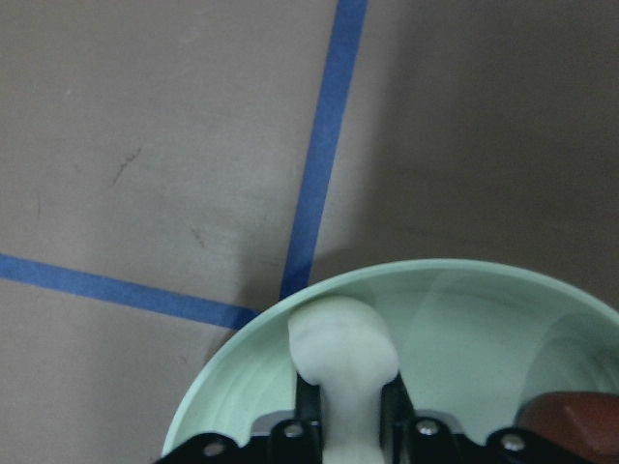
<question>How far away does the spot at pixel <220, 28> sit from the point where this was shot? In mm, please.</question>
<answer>roughly 154 millimetres</answer>
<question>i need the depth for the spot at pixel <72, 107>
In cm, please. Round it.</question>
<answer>roughly 16 centimetres</answer>
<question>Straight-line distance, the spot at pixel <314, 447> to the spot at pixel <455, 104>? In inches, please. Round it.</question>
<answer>roughly 5 inches</answer>
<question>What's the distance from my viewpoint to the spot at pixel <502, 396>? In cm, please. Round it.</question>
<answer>roughly 18 centimetres</answer>
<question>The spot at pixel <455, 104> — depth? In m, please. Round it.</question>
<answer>roughly 0.16 metres</answer>
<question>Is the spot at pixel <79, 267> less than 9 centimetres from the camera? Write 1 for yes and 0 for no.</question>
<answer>0</answer>
